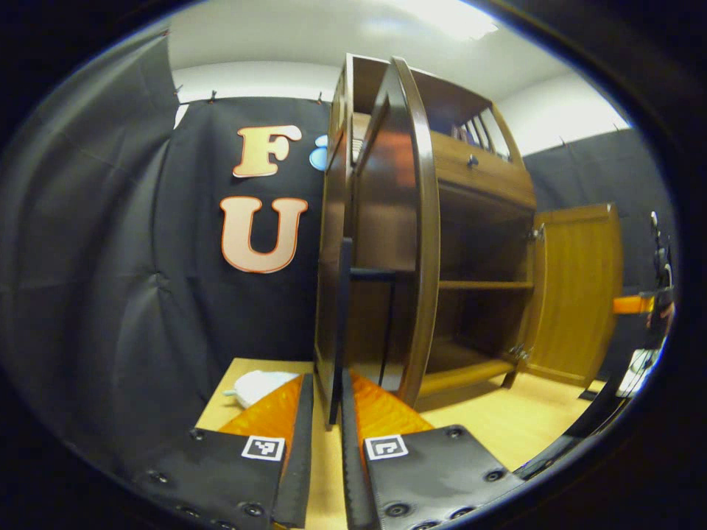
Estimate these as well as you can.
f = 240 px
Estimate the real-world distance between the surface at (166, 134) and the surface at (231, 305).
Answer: 90 centimetres
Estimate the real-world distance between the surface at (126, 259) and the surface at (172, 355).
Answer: 44 centimetres
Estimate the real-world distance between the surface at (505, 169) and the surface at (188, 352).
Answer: 129 centimetres
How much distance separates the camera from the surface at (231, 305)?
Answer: 81 centimetres
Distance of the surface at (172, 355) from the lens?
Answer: 62 centimetres
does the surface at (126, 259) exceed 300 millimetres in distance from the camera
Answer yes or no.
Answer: Yes
